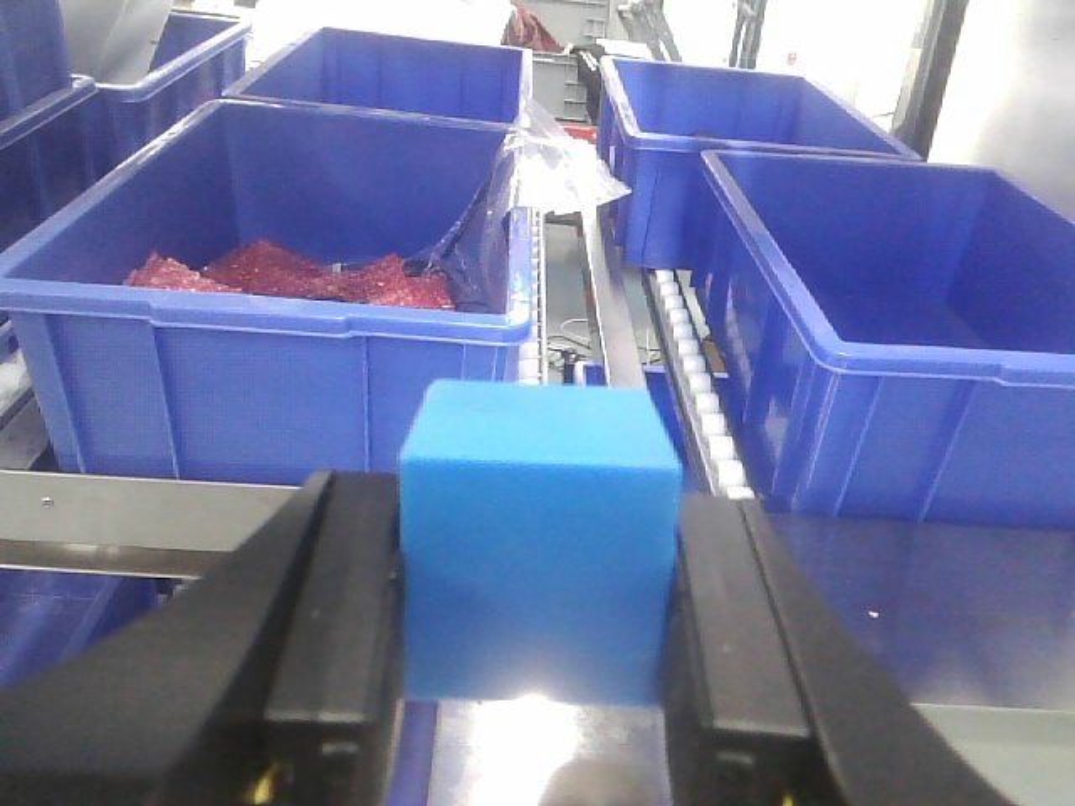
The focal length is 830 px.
The width of the plain matte bright blue block at [540, 504] is 33 mm.
